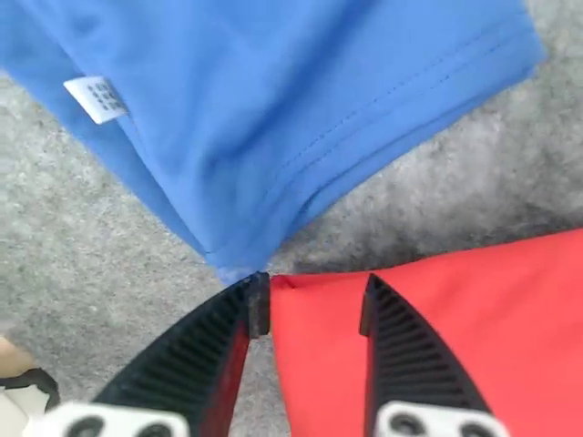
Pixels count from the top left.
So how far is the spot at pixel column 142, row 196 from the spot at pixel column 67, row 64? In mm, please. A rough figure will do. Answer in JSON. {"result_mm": 51}
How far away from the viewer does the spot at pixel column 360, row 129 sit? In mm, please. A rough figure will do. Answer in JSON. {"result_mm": 152}
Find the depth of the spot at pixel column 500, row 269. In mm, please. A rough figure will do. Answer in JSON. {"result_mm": 161}
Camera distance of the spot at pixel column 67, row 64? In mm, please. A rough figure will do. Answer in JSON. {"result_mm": 140}
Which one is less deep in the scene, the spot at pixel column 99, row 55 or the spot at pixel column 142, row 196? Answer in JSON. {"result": "spot at pixel column 99, row 55"}
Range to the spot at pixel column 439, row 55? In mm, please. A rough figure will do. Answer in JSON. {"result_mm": 143}
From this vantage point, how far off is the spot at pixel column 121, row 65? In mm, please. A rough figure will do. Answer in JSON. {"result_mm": 134}
